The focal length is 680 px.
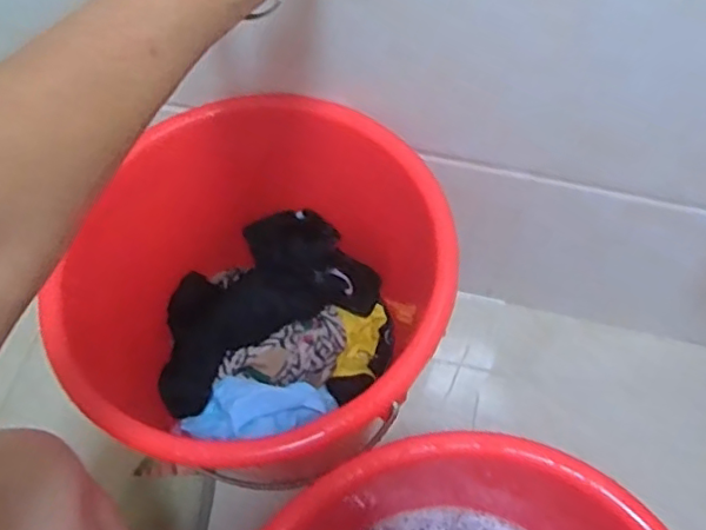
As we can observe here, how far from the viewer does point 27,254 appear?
0.793ft

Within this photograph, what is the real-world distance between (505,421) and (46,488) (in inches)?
25.48

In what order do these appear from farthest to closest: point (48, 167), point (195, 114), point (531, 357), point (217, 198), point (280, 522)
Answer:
1. point (531, 357)
2. point (217, 198)
3. point (195, 114)
4. point (280, 522)
5. point (48, 167)

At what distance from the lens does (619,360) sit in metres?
0.93

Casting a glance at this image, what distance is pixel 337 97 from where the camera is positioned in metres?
0.67

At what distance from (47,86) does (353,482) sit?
1.177ft

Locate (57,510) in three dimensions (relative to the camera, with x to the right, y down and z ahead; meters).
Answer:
(-0.168, 0.139, 0.384)

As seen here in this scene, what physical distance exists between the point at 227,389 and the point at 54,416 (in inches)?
10.05

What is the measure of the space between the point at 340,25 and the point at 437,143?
0.17 meters

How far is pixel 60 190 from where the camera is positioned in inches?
9.69

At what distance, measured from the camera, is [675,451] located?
0.92m

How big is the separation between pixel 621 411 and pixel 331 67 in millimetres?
615

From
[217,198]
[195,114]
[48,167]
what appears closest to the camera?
[48,167]

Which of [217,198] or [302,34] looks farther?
[217,198]

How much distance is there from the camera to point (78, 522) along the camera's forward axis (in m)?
0.40

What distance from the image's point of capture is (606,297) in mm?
919

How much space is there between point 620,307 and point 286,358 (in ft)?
1.50

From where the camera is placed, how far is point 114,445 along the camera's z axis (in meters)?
0.85

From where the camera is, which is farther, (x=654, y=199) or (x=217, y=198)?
(x=217, y=198)

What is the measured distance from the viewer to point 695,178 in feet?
2.11

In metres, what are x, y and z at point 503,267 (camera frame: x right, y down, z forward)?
(0.203, 0.004, 0.924)

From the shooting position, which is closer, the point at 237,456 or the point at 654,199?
the point at 237,456

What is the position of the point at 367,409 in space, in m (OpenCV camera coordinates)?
(0.011, 0.112, 0.530)
